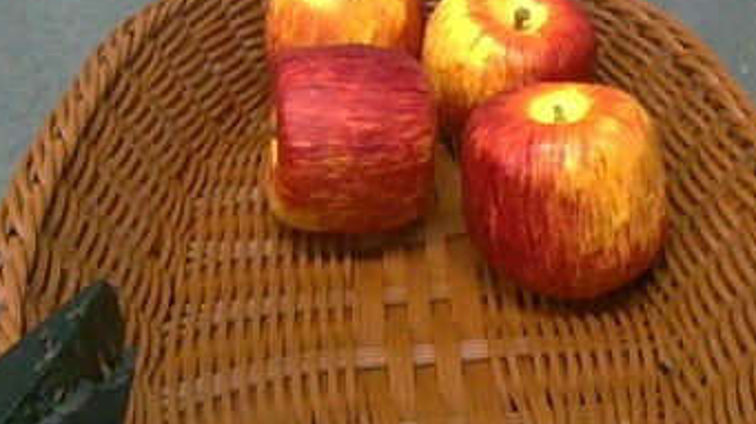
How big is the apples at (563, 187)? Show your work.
Physical span: about 7.2 cm
Edge pixels: (557, 81), (570, 300)
Apparent span = sqrt((570 - 557)^2 + (300 - 81)^2) = 219 px
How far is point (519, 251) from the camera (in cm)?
27.3
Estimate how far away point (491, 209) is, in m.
0.28
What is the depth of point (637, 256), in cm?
27.3
